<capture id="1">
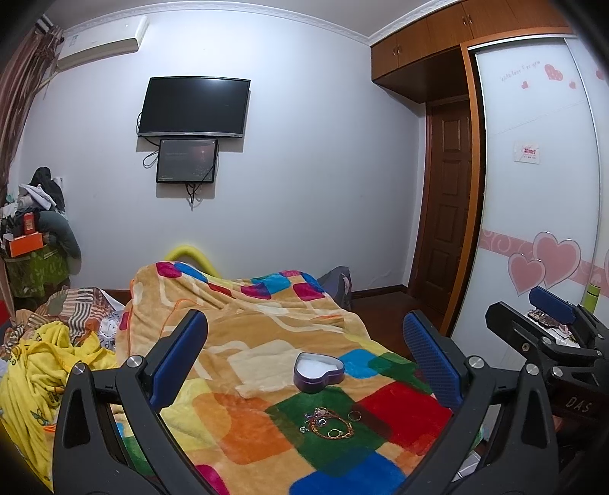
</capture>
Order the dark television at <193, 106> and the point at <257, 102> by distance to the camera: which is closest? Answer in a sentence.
Checking the dark television at <193, 106> against the point at <257, 102>, the one with less depth is the dark television at <193, 106>.
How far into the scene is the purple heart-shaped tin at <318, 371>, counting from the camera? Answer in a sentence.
Looking through the camera, the purple heart-shaped tin at <318, 371> is about 39.4 cm away.
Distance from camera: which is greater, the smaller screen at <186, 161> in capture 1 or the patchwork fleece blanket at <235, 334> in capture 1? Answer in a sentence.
Between the smaller screen at <186, 161> in capture 1 and the patchwork fleece blanket at <235, 334> in capture 1, the one lying at greater depth is the smaller screen.
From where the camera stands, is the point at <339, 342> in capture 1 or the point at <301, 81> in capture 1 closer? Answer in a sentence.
Of the point at <339, 342> in capture 1 and the point at <301, 81> in capture 1, the camera is closer to the point at <339, 342> in capture 1.
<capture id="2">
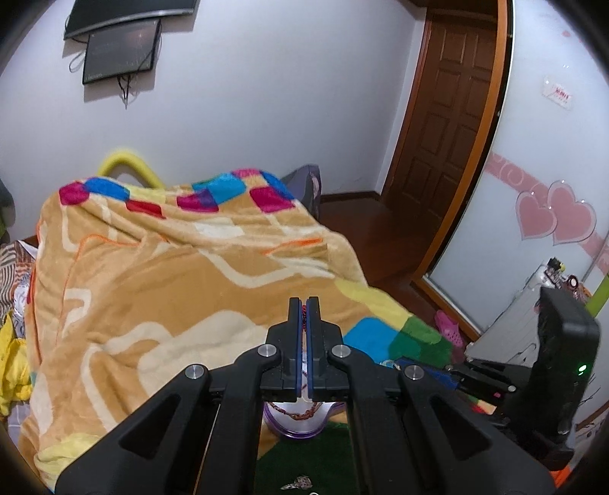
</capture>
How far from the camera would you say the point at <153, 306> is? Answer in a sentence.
The point at <153, 306> sits 24.0 cm from the camera.
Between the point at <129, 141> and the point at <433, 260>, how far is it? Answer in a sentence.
The Euclidean distance from the point at <433, 260> to the point at <129, 141> measures 174.5 cm.
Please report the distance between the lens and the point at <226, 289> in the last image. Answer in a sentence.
The distance between the lens and the point at <226, 289> in the last image is 29.6 cm.
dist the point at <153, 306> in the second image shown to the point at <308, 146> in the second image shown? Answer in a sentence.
From the point at <153, 306> in the second image shown to the point at <308, 146> in the second image shown it is 150.0 cm.
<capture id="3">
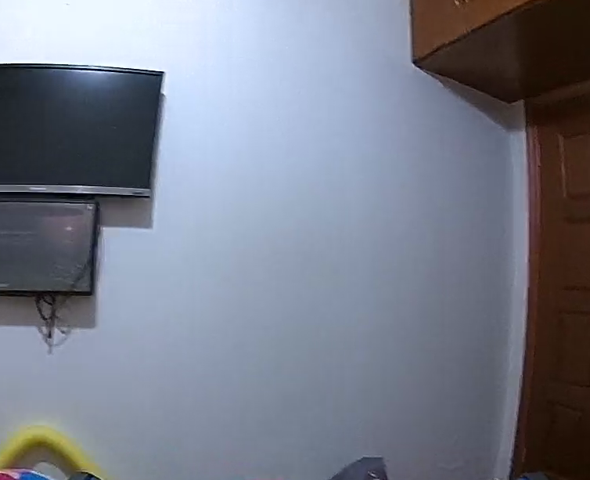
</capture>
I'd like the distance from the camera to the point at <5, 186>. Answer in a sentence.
The z-distance from the camera to the point at <5, 186> is 128.6 cm.
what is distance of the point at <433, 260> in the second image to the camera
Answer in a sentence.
Relative to the camera, the point at <433, 260> in the second image sits at a depth of 112.4 cm.
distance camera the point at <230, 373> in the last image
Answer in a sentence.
The point at <230, 373> in the last image sits 158.4 cm from the camera.
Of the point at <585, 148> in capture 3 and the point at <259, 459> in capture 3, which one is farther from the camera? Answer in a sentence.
Between the point at <585, 148> in capture 3 and the point at <259, 459> in capture 3, the one that lies farther from the camera is the point at <585, 148> in capture 3.
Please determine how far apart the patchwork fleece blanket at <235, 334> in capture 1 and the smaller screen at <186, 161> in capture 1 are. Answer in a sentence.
The smaller screen at <186, 161> in capture 1 lies at a distance from the patchwork fleece blanket at <235, 334> in capture 1 of about 120.8 cm.
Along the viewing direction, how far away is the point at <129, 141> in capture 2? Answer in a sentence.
From the lens, the point at <129, 141> in capture 2 is about 88.3 cm away.
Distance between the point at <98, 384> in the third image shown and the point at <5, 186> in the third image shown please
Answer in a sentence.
The point at <5, 186> in the third image shown lies at a distance from the point at <98, 384> in the third image shown of about 69.7 cm.
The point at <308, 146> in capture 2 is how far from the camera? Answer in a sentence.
The point at <308, 146> in capture 2 lies at roughly 151.6 cm from the camera.
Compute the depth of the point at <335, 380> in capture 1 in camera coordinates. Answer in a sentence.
The point at <335, 380> in capture 1 lies at roughly 39.3 cm from the camera.
